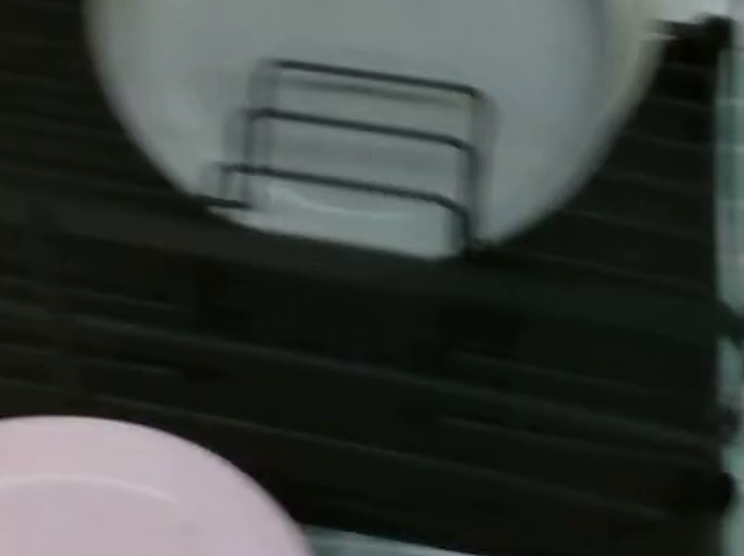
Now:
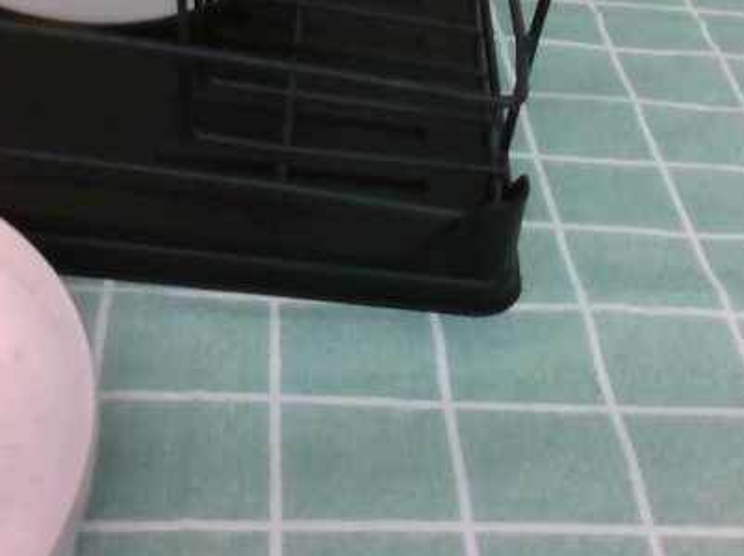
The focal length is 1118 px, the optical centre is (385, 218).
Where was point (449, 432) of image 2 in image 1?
out of view
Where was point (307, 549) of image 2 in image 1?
out of view
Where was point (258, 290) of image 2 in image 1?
[484, 553]
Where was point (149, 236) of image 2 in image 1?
[391, 506]
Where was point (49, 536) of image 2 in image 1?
out of view
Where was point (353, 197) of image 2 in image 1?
[569, 491]
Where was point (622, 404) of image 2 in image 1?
out of view
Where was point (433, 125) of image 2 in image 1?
[652, 394]
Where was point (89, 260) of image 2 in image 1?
[341, 519]
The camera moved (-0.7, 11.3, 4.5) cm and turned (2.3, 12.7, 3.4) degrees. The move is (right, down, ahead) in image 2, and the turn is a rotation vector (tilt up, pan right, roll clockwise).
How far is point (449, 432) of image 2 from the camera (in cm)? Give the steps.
In image 1: out of view, so can't triangulate
Depth ≈ 31.7 cm
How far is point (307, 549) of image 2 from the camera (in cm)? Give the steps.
In image 1: out of view, so can't triangulate
Depth ≈ 28.2 cm
